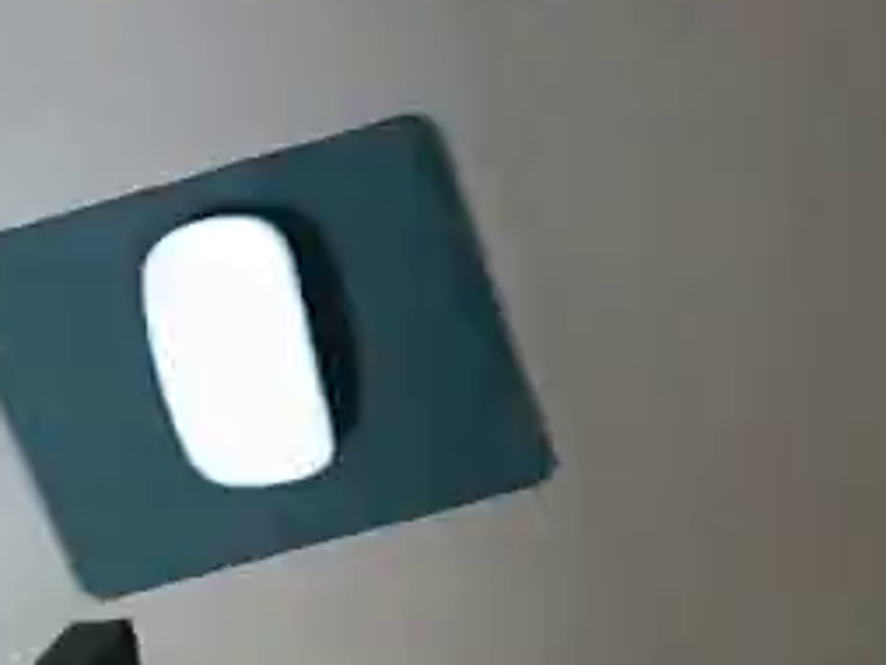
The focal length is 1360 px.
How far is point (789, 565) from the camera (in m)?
0.572
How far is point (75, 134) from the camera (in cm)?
52.1
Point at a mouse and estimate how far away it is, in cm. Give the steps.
Pixel: (222, 285)
Endpoints: (203, 217), (264, 483)
Apparent span = √((264 − 203)² + (483 − 217)²) = 273 px
True span ≈ 11.0 cm
Distance from the camera = focal length × true span ÷ apparent span = 1360 × 11.0 ÷ 273 = 54.8 cm
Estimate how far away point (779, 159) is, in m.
0.527
